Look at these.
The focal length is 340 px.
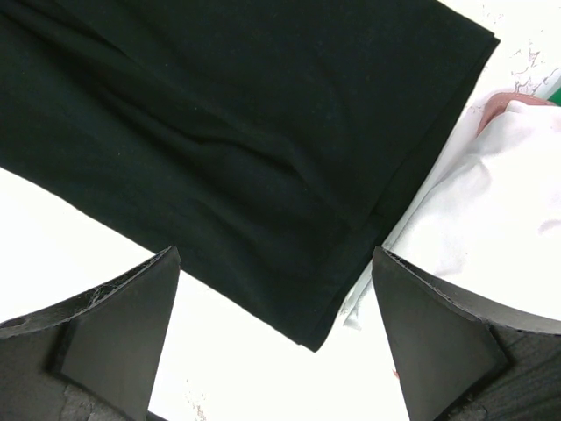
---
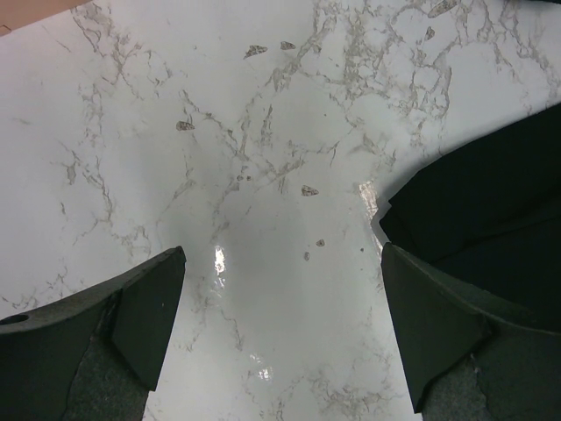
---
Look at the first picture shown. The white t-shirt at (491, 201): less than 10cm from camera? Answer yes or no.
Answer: no
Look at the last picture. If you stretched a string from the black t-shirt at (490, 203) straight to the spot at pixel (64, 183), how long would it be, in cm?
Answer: about 26.5cm
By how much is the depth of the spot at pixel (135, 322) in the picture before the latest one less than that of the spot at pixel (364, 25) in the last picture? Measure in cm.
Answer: 10.8cm
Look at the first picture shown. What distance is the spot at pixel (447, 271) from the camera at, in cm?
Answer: about 20.4cm
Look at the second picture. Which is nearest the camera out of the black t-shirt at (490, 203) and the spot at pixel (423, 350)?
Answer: the spot at pixel (423, 350)
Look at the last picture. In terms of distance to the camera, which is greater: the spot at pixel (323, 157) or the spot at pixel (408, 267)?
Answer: the spot at pixel (323, 157)
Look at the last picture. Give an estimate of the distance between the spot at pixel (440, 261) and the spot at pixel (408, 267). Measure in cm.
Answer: about 11.2cm
